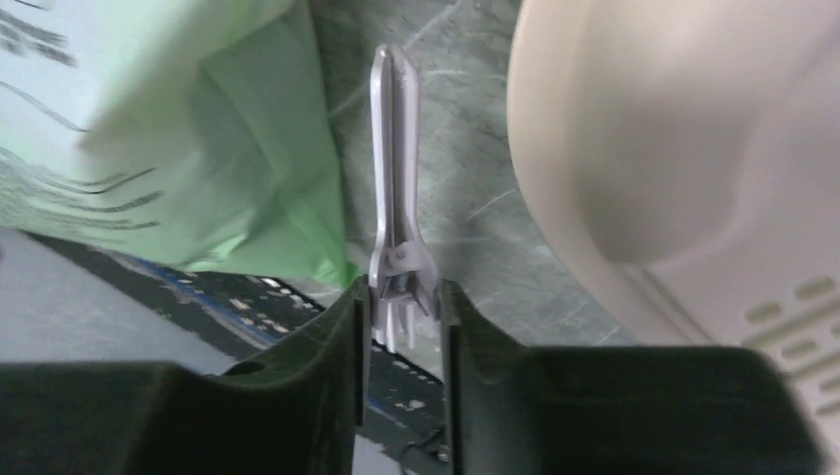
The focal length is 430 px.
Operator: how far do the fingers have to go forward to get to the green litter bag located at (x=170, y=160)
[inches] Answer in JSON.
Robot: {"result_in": 1.0}
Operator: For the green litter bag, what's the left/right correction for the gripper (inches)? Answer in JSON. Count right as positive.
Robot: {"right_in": -3.0}
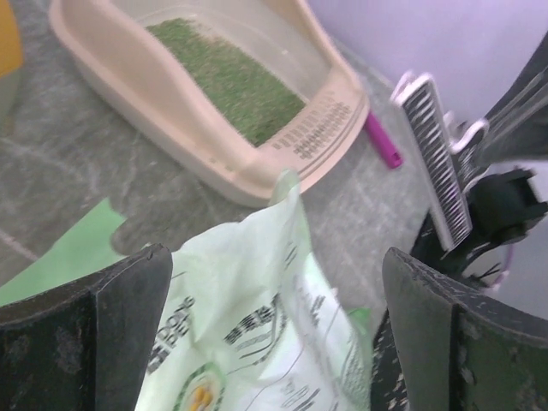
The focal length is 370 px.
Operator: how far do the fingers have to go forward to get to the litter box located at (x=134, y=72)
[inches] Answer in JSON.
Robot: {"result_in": 10.1}
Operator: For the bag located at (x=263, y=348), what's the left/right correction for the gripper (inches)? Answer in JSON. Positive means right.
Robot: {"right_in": -0.5}
